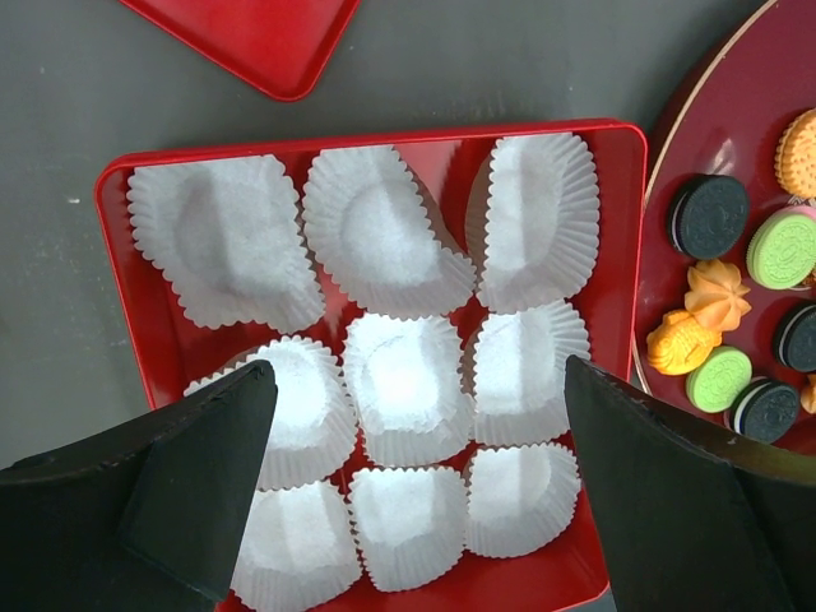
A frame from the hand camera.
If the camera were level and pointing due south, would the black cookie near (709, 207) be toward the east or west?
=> West
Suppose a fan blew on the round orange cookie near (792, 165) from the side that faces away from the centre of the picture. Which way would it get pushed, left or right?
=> Left
